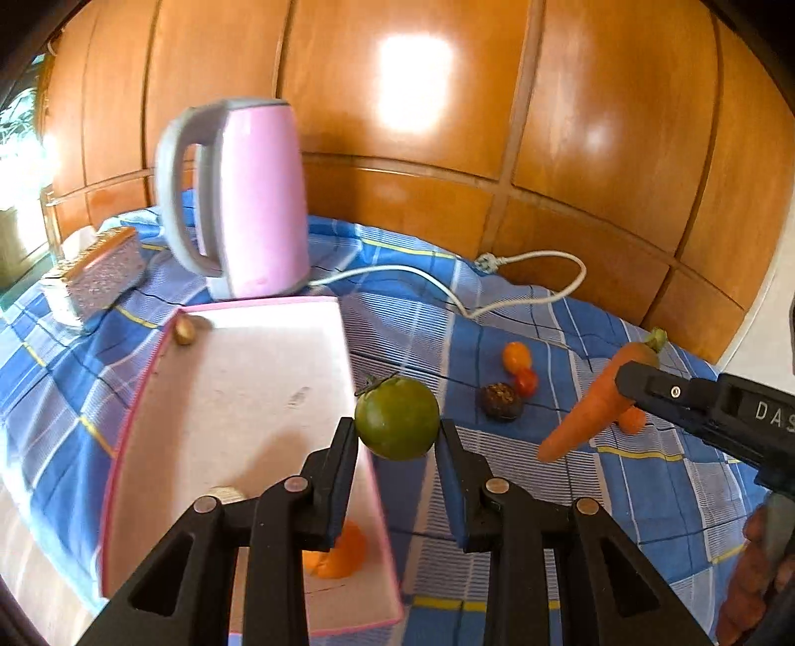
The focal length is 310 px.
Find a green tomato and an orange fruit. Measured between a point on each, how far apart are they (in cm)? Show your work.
Green tomato: at (396, 418), depth ≈ 10.3 cm
Orange fruit: at (346, 557), depth ≈ 13.4 cm
Offset in the image plane ≈ 9.2 cm
Depth offset = 13.4 - 10.3 = 3.1 cm
Total distance = √(offset in the image plane² + depth offset²) = √(9.2² + 3.1²) = 9.7 cm
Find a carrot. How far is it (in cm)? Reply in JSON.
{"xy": [600, 407], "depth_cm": 13.5}
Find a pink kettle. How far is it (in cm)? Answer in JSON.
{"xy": [249, 202], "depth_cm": 25.9}
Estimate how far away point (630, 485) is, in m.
0.215
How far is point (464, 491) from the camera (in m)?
0.076
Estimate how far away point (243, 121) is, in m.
0.207
